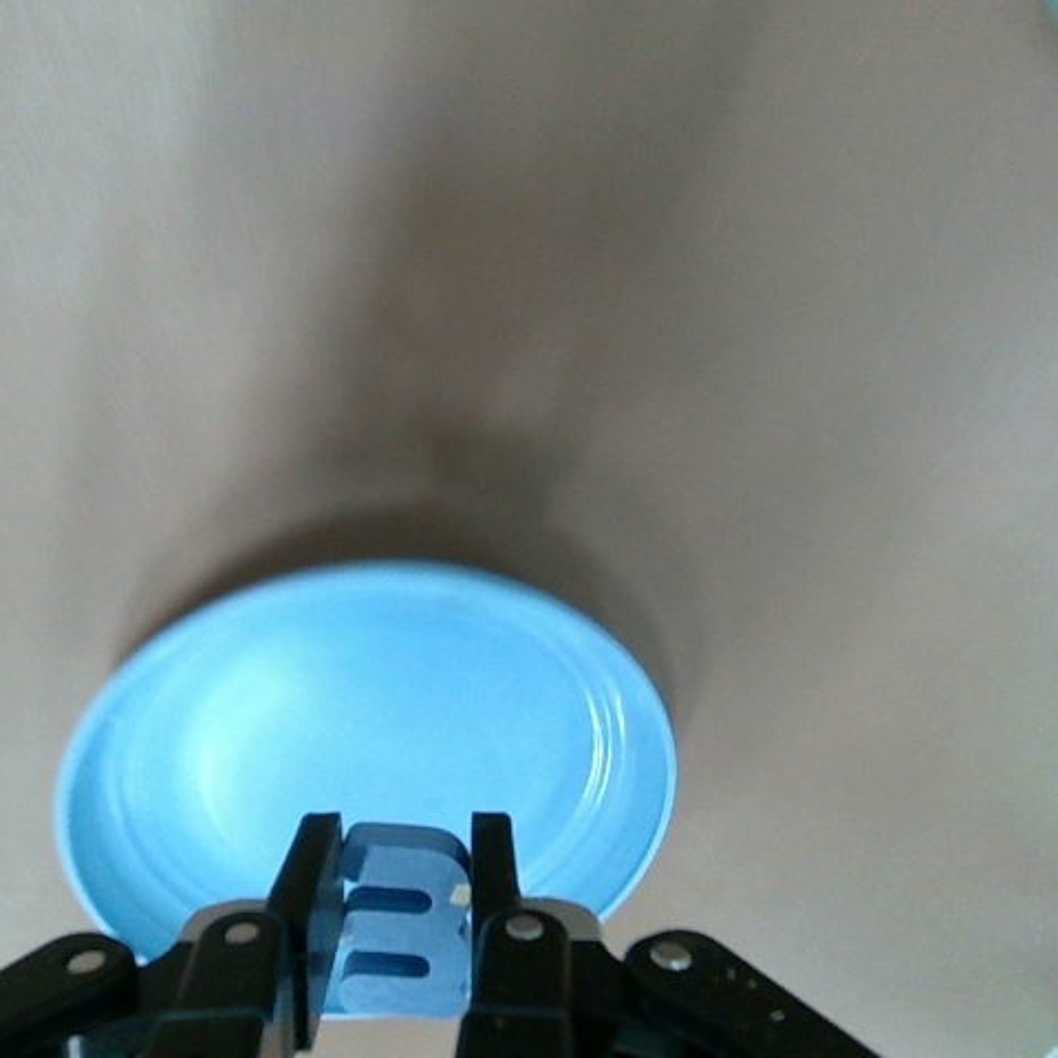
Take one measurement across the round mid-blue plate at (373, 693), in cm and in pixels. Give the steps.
Real size ~ 18.5 cm
Opposite edges: (60, 778), (666, 722)
Size in the image = sqrt((666 - 60)**2 + (778 - 722)**2) = 609 px
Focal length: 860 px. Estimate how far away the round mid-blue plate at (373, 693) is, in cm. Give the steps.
Depth = focal length * real size / size in the image = 860 * 18.5 / 609 = 26.1 cm
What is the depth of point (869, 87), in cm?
21.5
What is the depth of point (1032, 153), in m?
0.229
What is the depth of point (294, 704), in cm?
27.1
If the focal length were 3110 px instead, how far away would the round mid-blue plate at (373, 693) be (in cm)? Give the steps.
Depth = focal length * real size / size in the image = 3110 * 18.5 / 609 = 94.5 cm
